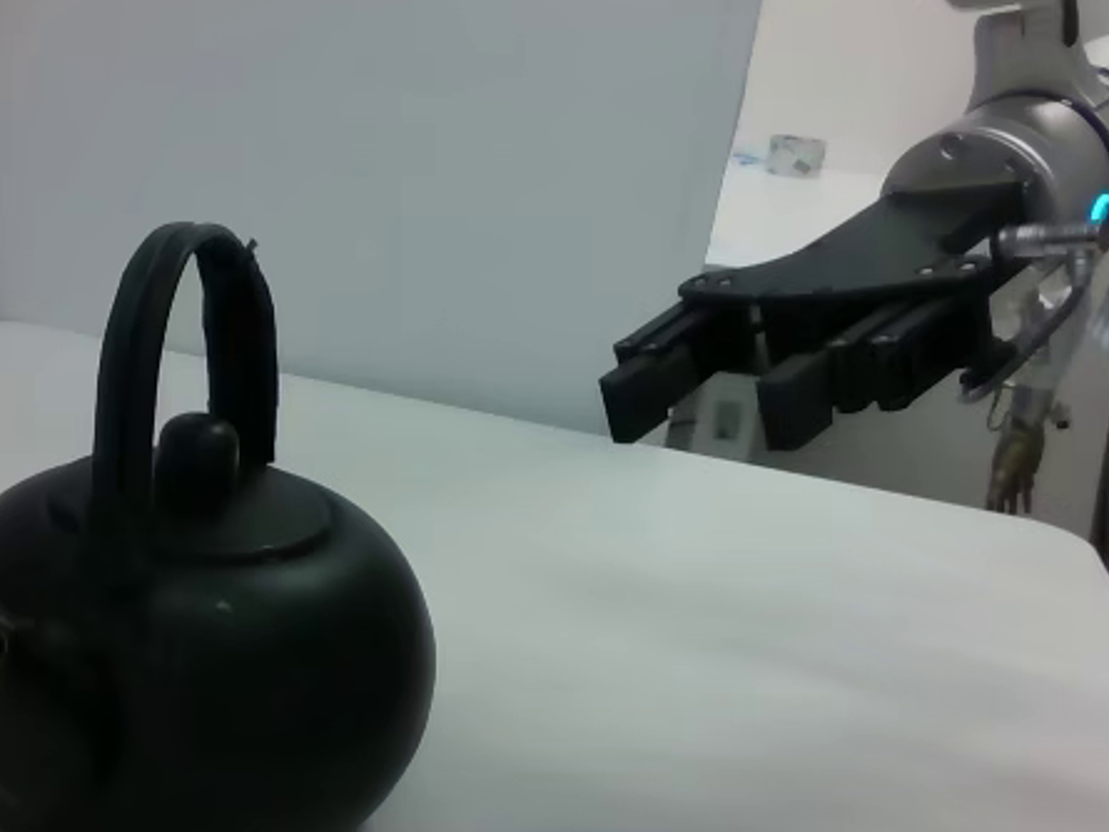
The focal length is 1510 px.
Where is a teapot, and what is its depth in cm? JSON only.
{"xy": [180, 661], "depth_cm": 33.7}
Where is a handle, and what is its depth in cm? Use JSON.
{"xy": [240, 317], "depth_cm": 39.6}
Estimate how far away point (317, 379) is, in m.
0.830
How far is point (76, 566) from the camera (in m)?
0.346
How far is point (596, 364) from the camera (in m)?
0.790
